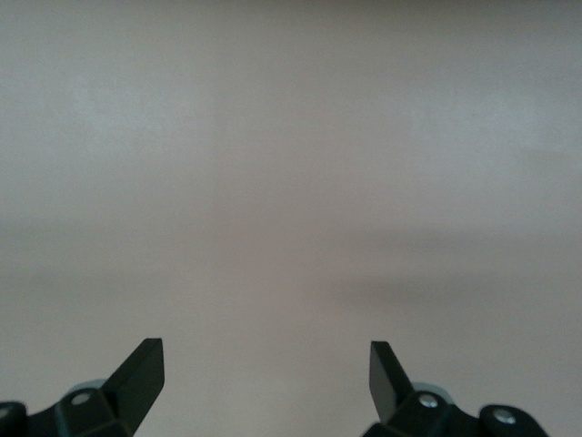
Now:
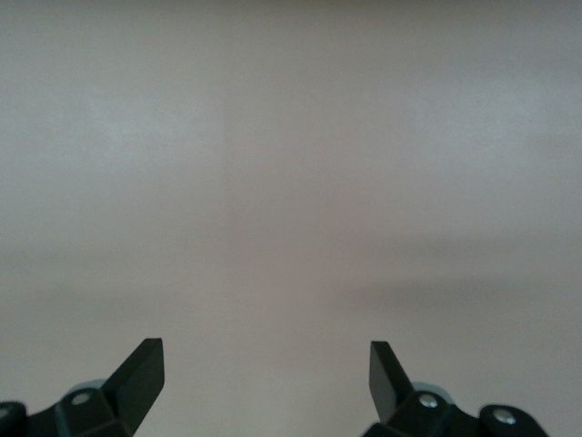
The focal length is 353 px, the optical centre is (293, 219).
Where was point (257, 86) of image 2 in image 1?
[251, 86]
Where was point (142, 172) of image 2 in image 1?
[127, 167]
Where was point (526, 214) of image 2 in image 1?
[514, 229]
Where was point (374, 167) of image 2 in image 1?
[365, 175]
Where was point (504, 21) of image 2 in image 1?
[504, 35]
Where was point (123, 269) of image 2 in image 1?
[103, 266]
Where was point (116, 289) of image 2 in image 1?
[96, 286]
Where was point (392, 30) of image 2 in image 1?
[392, 36]
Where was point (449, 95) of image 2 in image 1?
[445, 106]
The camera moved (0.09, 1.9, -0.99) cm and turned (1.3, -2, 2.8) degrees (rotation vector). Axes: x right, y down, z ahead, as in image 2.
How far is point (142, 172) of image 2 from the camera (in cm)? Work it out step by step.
In image 1: (127, 167)
Lens distortion: small
With the camera's turn undone = (127, 167) rotated by (-1.3, 2, -2.8) degrees = (140, 184)
Parallax in y = 184 - 172 = 12 px
Pixels from centre = 184 - 219 = -35 px
Depth = (focal length · move down - pixels from centre · move ahead) / parallax = (353 · 1.9 - (-35) · (-0.99)) / 12 = (670.7 - 34.65) / 12 = 636.05 / 12 = 53.0 cm
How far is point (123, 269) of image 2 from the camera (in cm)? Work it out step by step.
In image 1: (103, 266)
Lens distortion: small
With the camera's turn undone = (103, 266) rotated by (-1.3, 2, -2.8) degrees = (121, 282)
Parallax in y = 282 - 269 = 13 px
Pixels from centre = 282 - 219 = 63 px
Depth = (focal length · move down - pixels from centre · move ahead) / parallax = (353 · 1.9 - 63 · (-0.99)) / 13 = (670.7 - (-62.37)) / 13 = 733.07 / 13 = 56.4 cm
